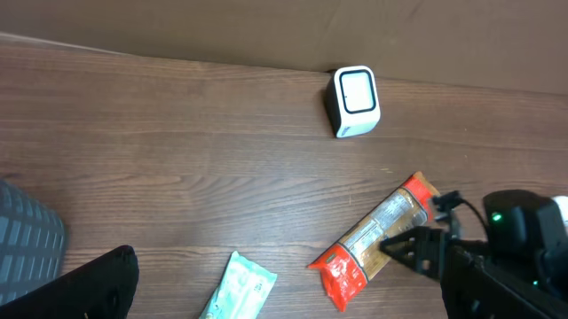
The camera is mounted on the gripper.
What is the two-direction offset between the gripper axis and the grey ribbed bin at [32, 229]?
12.0 in left, 6.0 in down.
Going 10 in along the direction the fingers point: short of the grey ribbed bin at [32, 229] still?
No.
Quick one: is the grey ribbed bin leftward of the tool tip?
Yes.
